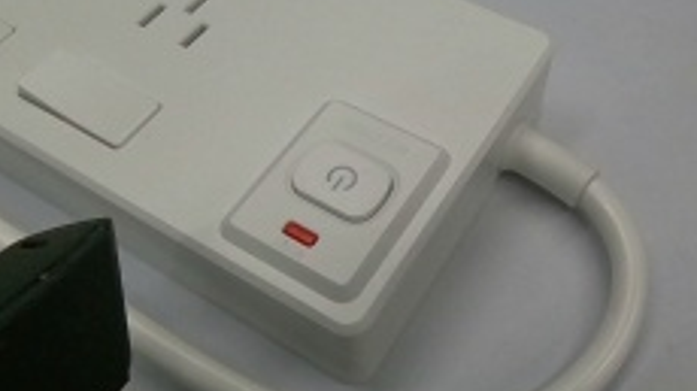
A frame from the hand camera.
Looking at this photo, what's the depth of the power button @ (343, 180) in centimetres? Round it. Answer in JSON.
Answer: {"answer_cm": 12}
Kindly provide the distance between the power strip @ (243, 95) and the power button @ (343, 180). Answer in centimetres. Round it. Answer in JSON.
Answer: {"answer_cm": 3}
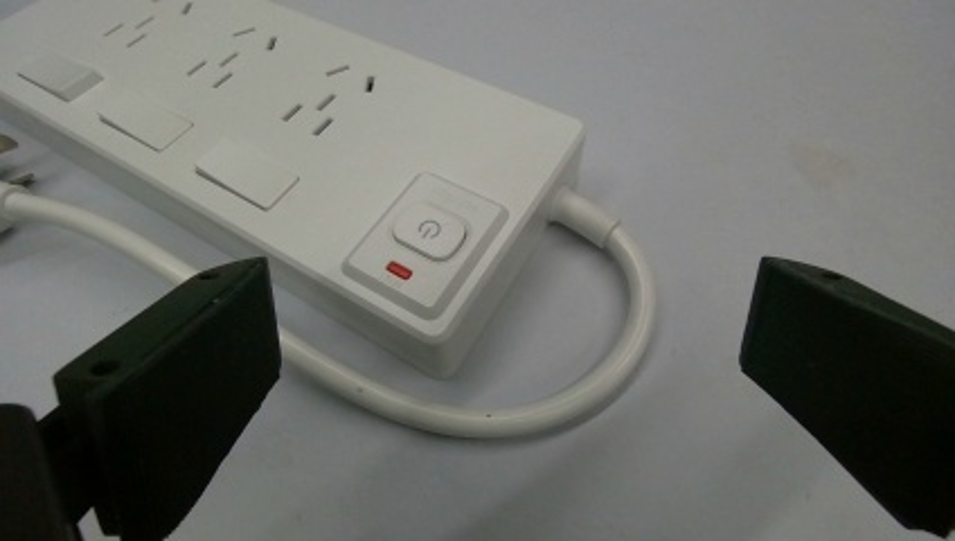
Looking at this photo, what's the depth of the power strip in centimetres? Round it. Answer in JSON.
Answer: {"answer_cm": 14}
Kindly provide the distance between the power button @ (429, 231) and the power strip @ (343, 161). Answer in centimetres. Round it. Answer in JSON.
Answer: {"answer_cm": 4}
